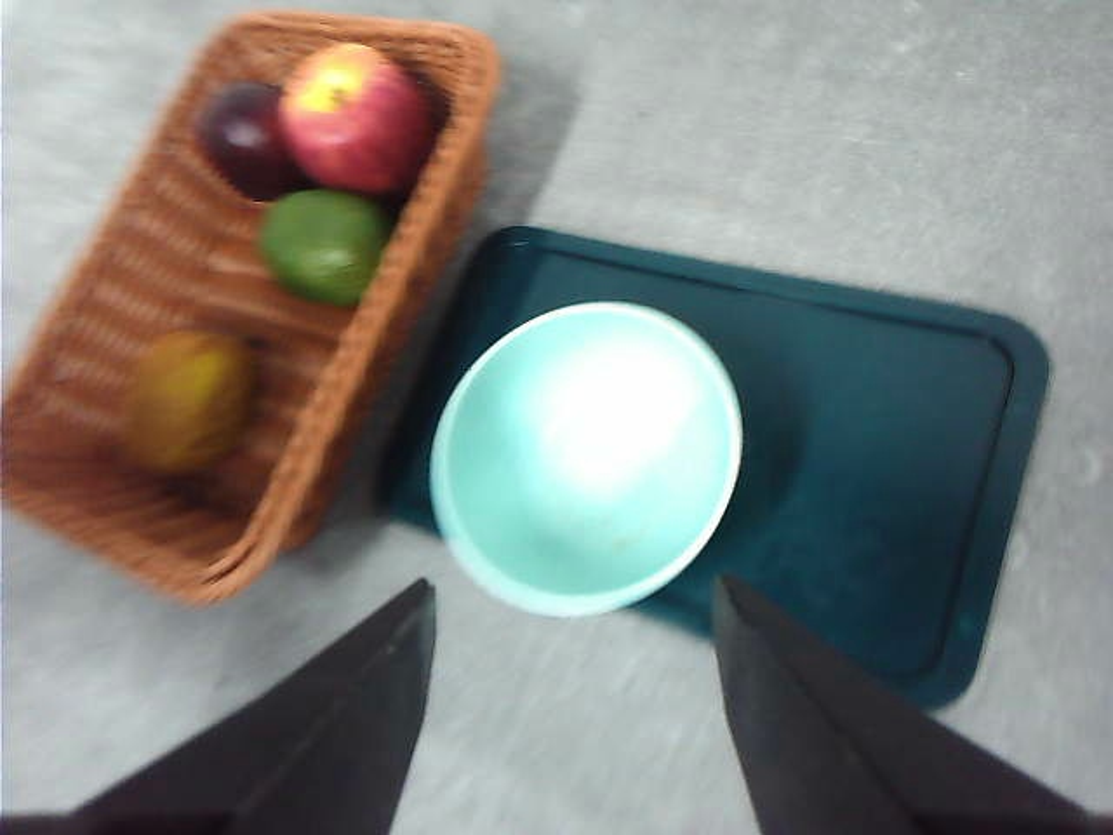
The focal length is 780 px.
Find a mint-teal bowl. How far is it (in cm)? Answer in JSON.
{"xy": [586, 456], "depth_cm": 35.1}
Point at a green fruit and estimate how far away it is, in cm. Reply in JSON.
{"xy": [322, 244], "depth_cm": 36.8}
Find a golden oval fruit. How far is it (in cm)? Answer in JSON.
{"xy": [188, 400], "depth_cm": 36.6}
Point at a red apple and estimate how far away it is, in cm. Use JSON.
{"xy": [357, 113], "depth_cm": 36.5}
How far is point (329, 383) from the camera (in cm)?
34.0
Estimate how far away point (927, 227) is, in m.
0.35
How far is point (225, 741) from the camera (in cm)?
7.8
